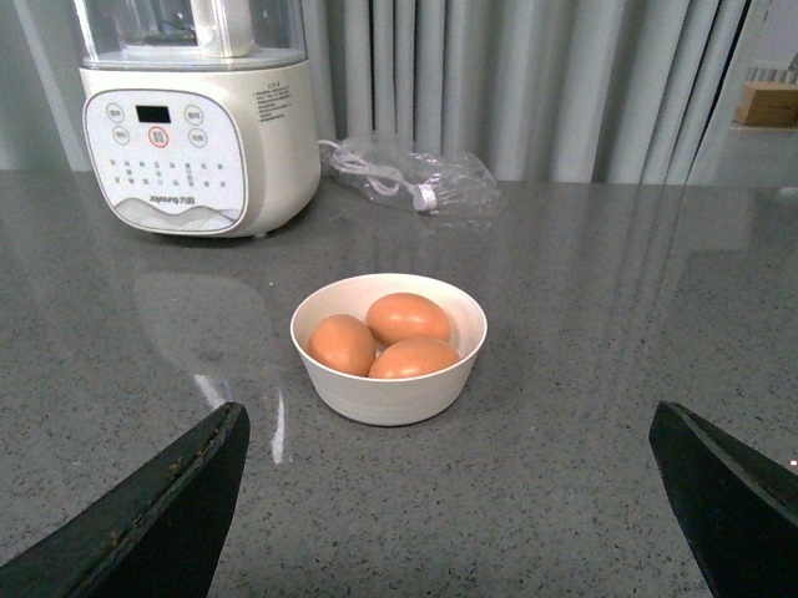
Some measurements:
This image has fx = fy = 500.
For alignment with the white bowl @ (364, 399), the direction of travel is left.
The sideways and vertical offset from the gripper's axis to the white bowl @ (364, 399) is 2.7 cm to the left and 10.7 cm down.
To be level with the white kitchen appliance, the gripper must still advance 36.8 cm.
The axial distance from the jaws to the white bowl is 13.0 cm.
